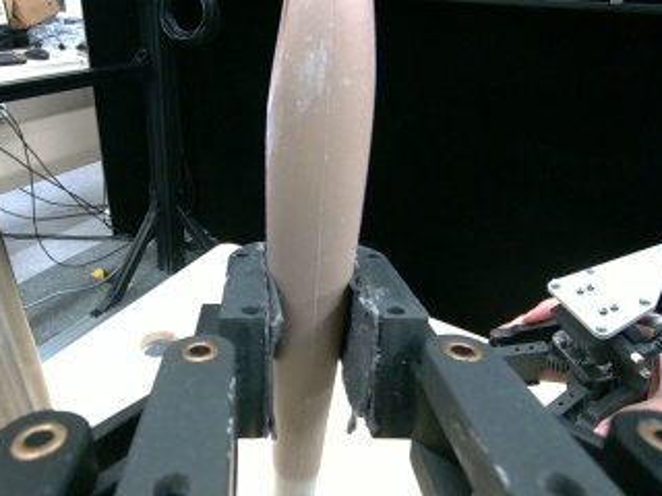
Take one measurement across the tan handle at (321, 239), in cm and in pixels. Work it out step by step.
Real size ≈ 1.7 cm
Edge pixels: (267, 236), (355, 242)
Size in the image = √((355 - 267)² + (242 - 236)²) = 88 px
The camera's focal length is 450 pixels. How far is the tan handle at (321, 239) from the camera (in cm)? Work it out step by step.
Depth = focal length · real size / size in the image = 450 · 1.7 / 88 = 8.7 cm
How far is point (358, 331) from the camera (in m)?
0.086
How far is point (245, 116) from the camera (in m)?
1.270
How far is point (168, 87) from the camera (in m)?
1.283
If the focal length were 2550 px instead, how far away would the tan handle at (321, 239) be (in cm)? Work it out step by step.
Depth = focal length · real size / size in the image = 2550 · 1.7 / 88 = 49.3 cm
